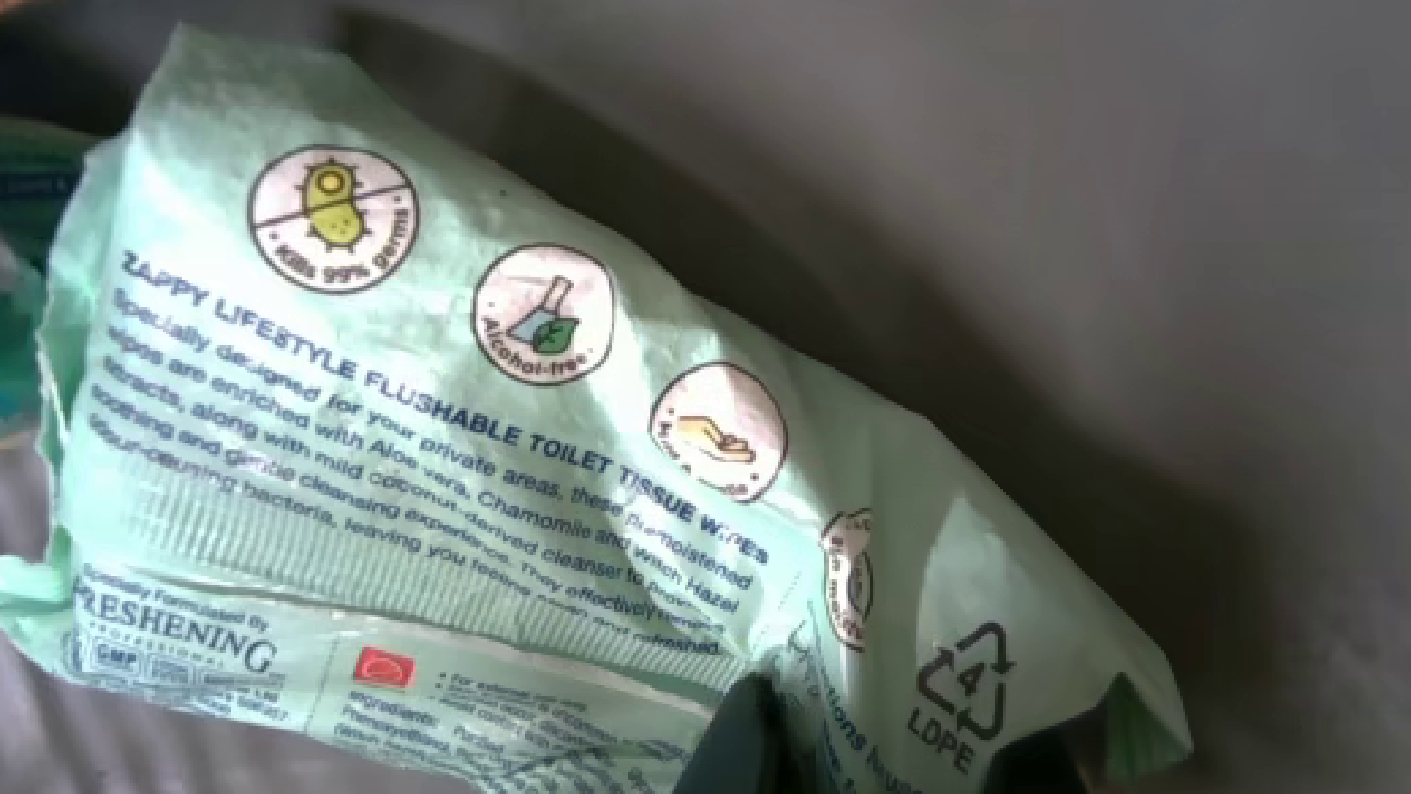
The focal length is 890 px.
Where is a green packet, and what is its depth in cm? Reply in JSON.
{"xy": [23, 153], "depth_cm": 9.6}
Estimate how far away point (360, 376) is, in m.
0.086
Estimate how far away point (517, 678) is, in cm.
9.7
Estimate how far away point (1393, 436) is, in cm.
8.9
